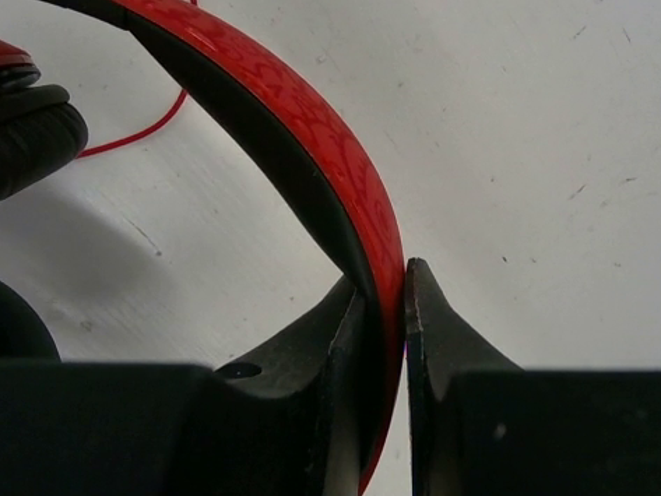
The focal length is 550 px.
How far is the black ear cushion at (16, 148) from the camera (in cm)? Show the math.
Actual span ~ 1.5 cm
Edges: (4, 123), (33, 184)
Span in pixels = sqrt((33 - 4)**2 + (184 - 123)**2) = 68 px
Distance from the camera = focal length * actual span / span in pixels = 550 * 1.5 / 68 = 12.1 cm
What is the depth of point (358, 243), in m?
0.11
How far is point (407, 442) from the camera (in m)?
0.34
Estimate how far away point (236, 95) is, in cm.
10.7
